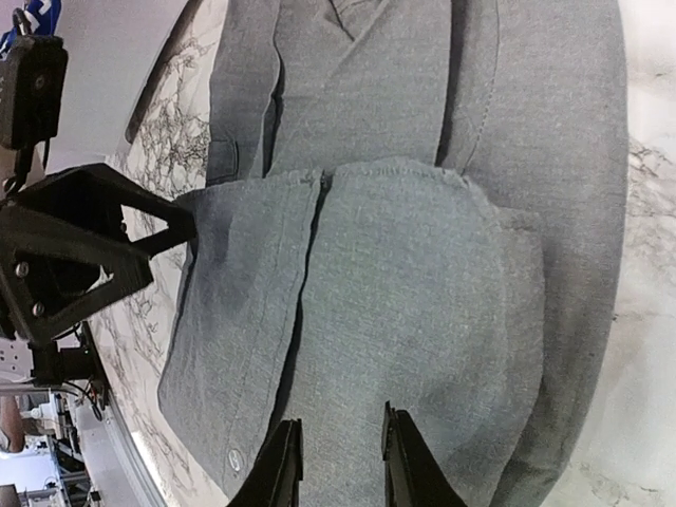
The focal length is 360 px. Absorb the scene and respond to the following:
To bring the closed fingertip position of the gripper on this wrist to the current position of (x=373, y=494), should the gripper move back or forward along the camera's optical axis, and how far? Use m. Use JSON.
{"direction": "forward", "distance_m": 0.027}

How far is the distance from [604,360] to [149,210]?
0.223m

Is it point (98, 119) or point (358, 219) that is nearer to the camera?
point (358, 219)

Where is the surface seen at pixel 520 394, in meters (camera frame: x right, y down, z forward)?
(0.055, 0.041, 0.090)

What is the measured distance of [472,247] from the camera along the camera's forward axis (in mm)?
99

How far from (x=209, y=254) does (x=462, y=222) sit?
0.542ft

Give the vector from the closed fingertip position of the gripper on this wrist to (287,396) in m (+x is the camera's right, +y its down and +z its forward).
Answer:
(-0.020, 0.015, 0.064)

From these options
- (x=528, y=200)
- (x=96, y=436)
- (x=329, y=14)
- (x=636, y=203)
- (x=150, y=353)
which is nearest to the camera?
(x=636, y=203)

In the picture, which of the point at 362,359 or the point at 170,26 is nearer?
the point at 362,359

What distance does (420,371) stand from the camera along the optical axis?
0.112 m

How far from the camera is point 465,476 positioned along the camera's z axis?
3.95 inches

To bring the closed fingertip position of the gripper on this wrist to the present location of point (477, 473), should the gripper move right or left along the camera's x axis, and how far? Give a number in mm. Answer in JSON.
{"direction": "right", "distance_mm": 48}

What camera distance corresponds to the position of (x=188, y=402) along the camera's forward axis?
23.0 cm

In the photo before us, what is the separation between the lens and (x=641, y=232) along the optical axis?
0.097m

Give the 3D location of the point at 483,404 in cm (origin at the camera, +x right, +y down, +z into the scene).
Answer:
(4.7, 4.6, 9.8)

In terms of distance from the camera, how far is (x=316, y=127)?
17.0cm

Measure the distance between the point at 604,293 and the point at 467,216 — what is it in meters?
0.065

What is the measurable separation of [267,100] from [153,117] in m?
0.285

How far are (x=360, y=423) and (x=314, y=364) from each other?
0.104 ft

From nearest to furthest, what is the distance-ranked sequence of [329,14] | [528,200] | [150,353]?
1. [528,200]
2. [329,14]
3. [150,353]

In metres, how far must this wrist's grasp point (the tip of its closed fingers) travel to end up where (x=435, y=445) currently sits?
0.040

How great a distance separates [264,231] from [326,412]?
0.091 m

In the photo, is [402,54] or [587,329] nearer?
[587,329]

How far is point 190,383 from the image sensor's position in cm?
22.6

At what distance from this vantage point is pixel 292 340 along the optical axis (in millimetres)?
156

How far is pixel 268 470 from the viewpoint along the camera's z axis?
0.068m

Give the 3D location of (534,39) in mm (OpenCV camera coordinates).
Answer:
(90, -93, 123)
